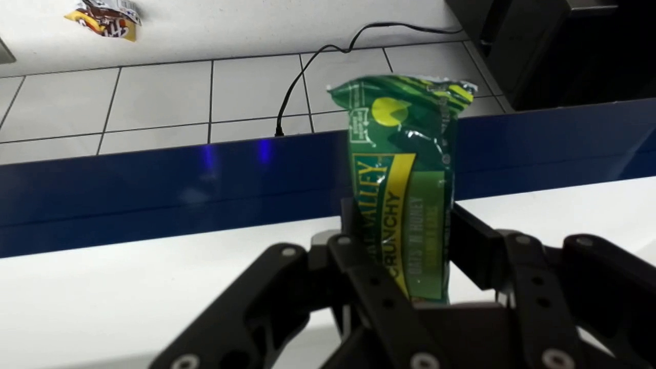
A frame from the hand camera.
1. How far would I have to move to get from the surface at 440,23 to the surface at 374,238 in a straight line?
87.4cm
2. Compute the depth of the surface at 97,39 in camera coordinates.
78.9cm
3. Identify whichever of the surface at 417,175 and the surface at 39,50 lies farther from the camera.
The surface at 39,50
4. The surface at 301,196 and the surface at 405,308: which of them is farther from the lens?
The surface at 301,196
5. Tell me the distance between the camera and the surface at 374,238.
14.4cm
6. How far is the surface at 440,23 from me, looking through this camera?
88.6cm
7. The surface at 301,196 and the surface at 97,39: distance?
78.3cm
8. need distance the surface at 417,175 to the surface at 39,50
95.6cm
